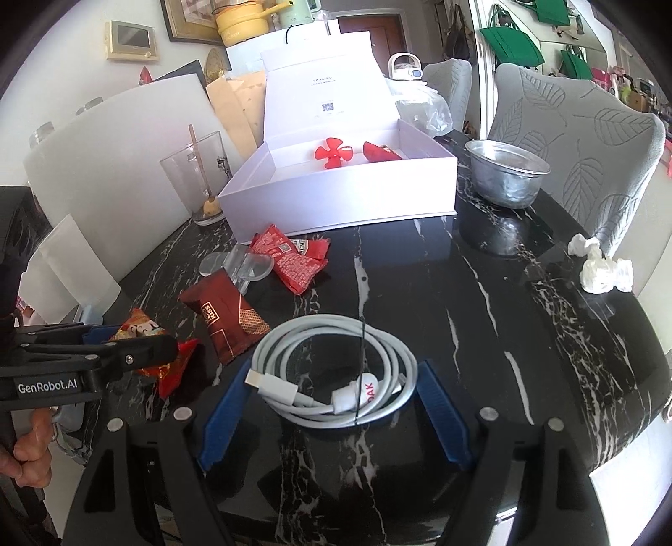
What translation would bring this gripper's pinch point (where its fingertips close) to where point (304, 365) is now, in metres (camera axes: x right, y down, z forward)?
(-0.019, 0.008, 0.019)

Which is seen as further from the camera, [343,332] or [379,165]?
[379,165]

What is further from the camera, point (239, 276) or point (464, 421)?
point (239, 276)

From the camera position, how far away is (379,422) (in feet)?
0.384

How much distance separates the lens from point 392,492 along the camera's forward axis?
0.091 meters

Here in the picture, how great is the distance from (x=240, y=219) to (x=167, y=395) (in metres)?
0.167

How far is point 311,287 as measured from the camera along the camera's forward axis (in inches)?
7.58

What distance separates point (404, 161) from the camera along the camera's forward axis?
19.0 centimetres

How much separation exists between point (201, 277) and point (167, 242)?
145 mm

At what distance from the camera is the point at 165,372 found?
14.1cm

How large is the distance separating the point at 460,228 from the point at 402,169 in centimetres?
7.5

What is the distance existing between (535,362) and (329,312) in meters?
0.139

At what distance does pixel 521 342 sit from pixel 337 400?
11.7 centimetres

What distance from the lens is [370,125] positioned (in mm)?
347

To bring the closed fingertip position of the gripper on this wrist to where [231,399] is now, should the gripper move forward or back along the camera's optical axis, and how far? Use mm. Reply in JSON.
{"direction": "back", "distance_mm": 42}

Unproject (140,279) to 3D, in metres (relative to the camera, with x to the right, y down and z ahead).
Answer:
(-0.246, -0.013, 0.259)

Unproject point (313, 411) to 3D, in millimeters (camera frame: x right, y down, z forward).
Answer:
(-9, 52, 102)

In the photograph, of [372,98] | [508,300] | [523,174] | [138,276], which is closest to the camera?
[508,300]

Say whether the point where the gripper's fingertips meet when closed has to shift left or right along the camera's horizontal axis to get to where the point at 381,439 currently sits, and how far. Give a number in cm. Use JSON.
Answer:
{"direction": "right", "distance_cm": 2.2}

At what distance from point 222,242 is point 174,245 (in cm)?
9.5

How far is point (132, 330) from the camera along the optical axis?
0.426 ft

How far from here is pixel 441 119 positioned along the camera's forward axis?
36.7 centimetres

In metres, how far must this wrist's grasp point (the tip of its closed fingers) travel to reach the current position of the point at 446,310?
0.079

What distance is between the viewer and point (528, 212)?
21.2cm

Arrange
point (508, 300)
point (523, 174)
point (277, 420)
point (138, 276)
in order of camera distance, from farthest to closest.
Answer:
point (138, 276) → point (523, 174) → point (508, 300) → point (277, 420)

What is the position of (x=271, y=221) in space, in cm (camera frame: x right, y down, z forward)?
(-6.0, -6.4, 23.2)

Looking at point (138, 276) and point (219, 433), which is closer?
point (219, 433)
